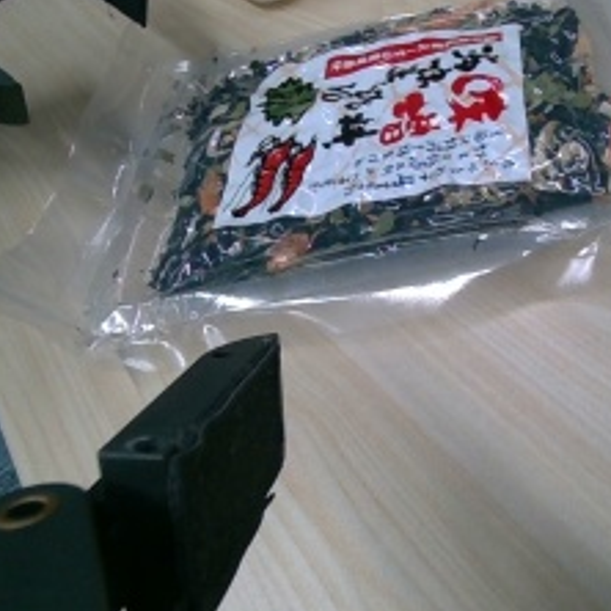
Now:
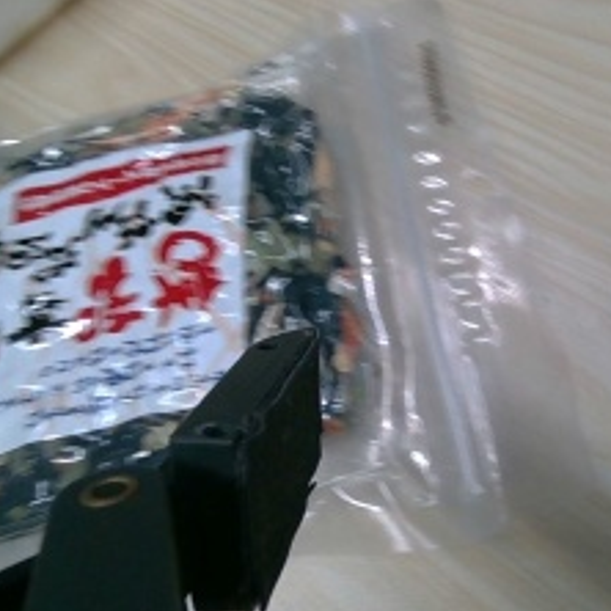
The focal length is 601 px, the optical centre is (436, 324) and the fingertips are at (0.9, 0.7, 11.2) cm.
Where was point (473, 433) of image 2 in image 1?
out of view
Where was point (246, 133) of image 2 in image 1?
[515, 25]
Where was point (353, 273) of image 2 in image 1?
out of view
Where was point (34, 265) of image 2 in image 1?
[346, 100]
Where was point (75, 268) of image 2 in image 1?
[382, 99]
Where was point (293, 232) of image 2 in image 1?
[559, 82]
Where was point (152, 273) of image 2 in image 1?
[448, 101]
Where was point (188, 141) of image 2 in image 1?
[467, 29]
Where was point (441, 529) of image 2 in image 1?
out of view
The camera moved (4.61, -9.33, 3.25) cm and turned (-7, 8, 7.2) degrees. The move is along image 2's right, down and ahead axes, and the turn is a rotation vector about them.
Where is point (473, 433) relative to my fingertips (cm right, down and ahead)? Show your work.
In image 1: out of view, so can't triangulate
Depth ~ 15.3 cm
Right of the camera = (x - centre x) * depth / focal length = (473 - 436) * 15.3 / 601 = 0.9 cm
Down from the camera = (y - centre y) * depth / focal length = (433 - 324) * 15.3 / 601 = 2.8 cm
Offset = (right, down, depth) - fingertips = (0.9, 2.8, 15.3) - (0.9, 0.7, 11.2) = (0.0, 2.1, 4.1) cm
Between the fingers? no
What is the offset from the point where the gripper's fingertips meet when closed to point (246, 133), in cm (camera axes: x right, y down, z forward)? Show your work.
In image 1: (515, 25)
Lens distortion: small
With the camera's turn undone = (515, 25) rotated by (7, -8, -7.2) degrees = (388, -74)
Shift in y = -74 - 133 = -207 px
Pixels from centre = -74 - 324 = -398 px
Depth = (focal length * move down - pixels from centre * move ahead) / shift = (601 * (-9.33) - (-398) * 3.25) / (-207) = (-5607.33 - (-1293.5)) / (-207) = -4313.83 / (-207) = 20.8 cm
Right of the camera = (x - centre x) * depth / focal length = (246 - 436) * 20.8 / 601 = -6.6 cm
Down from the camera = (y - centre y) * depth / focal length = (133 - 324) * 20.8 / 601 = -6.6 cm
Offset = (right, down, depth) - fingertips = (-6.6, -6.6, 20.8) - (0.9, 0.7, 11.2) = (-7.5, -7.3, 9.6) cm
Between the fingers? no
